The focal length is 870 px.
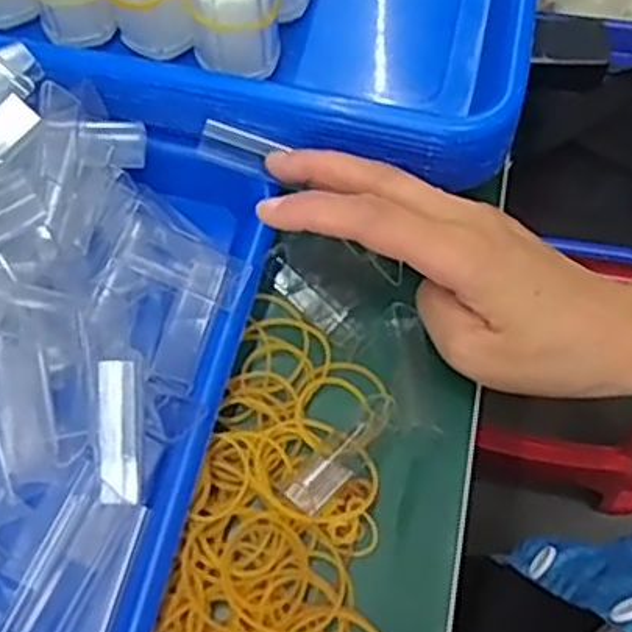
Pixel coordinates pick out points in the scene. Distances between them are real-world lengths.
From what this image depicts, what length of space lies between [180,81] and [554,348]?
0.191m

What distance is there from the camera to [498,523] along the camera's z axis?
1111mm

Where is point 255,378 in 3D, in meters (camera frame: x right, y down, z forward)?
(-0.026, 0.025, 0.372)

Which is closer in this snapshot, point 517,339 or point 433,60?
point 517,339

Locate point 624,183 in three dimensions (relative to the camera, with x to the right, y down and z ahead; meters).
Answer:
(0.255, -0.111, 0.722)

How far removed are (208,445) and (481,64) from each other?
21.0cm

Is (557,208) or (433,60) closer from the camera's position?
(433,60)

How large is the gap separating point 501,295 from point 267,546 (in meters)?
0.131

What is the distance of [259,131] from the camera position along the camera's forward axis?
1.257ft

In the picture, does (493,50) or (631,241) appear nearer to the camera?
(493,50)

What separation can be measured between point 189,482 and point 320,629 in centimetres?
7.1

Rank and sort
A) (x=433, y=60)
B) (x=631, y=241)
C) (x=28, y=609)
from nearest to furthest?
(x=28, y=609)
(x=433, y=60)
(x=631, y=241)

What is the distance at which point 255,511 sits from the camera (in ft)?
1.148

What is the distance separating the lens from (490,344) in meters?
0.340

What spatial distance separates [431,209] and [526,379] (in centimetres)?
7.5

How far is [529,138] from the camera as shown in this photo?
73.1 centimetres

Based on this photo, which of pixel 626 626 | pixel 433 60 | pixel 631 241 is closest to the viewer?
pixel 626 626

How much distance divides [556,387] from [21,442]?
205 mm

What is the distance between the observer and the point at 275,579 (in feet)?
1.113

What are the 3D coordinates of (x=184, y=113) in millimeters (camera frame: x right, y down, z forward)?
(-59, -92, 385)

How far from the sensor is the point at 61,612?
0.330 meters

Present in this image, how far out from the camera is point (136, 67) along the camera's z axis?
0.369 metres

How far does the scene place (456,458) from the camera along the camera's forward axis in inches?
14.51
